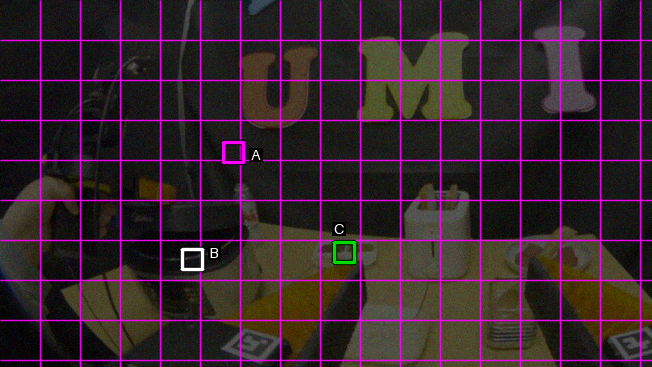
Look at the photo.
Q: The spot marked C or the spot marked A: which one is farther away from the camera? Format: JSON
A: {"value": "spot marked A"}
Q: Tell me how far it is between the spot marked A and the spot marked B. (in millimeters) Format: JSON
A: {"value_mm": 739}
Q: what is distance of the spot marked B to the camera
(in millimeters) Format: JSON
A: {"value_mm": 454}
